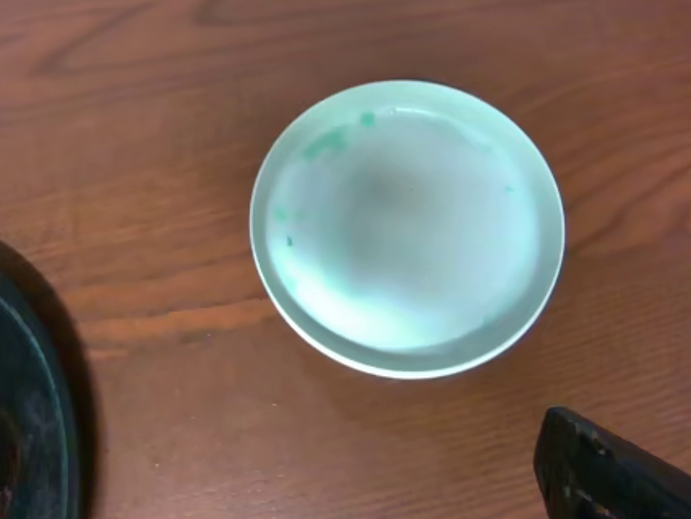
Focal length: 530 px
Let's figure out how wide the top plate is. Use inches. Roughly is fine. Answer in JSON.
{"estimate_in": 7}
